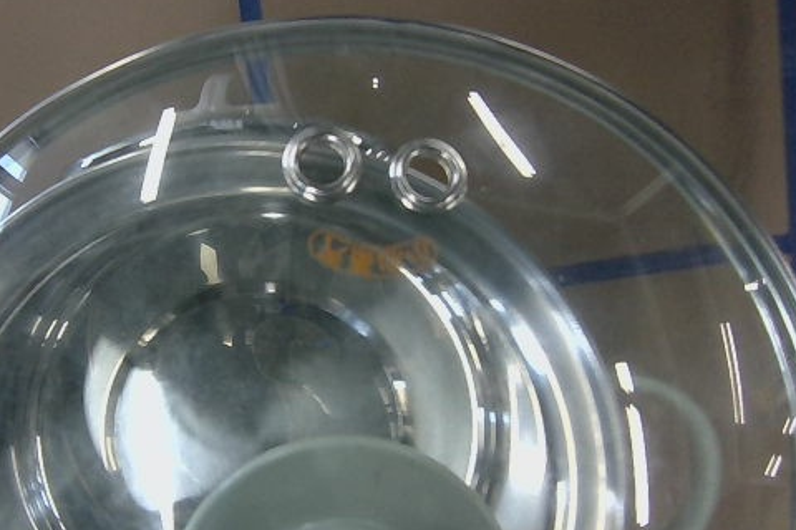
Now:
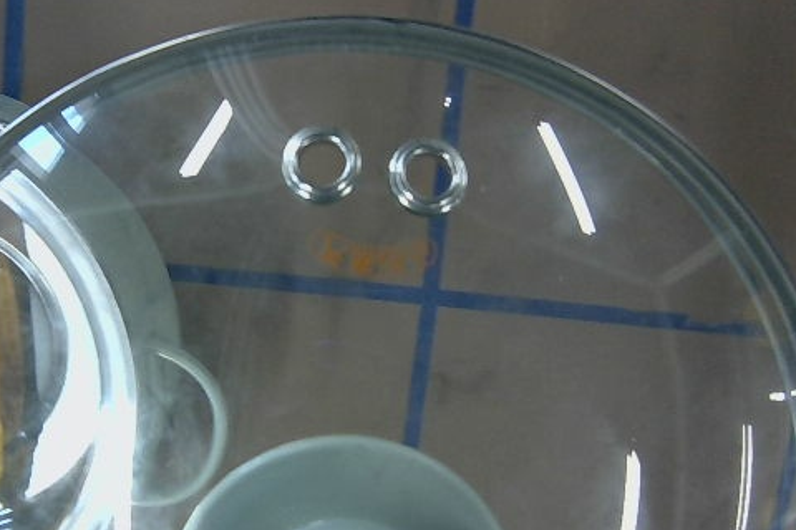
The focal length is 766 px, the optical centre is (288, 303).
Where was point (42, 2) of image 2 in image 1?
[307, 3]
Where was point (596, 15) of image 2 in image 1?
out of view
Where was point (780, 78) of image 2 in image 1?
out of view
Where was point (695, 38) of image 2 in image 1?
out of view
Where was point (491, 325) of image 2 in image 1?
out of view
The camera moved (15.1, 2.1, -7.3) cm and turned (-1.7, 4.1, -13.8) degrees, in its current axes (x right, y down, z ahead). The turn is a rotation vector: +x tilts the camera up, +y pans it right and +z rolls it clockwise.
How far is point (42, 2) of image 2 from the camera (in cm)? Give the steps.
In image 1: (307, 3)
Lens distortion: small
Without the rotation = (307, 3) rotated by (1.7, -4.1, 13.8) degrees = (327, -16)
Shift in x = 327 - 42 = 285 px
Pixels from centre = 327 - 288 = 39 px
Depth = (focal length * move right - pixels from centre * move ahead) / shift = (766 * 15.1 - 39 * (-7.3)) / 285 = (11566.6 - (-284.7)) / 285 = 11851.3 / 285 = 41.6 cm
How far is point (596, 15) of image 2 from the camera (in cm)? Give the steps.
In image 1: out of view, so can't triangulate
Depth by eye ~ 42.4 cm
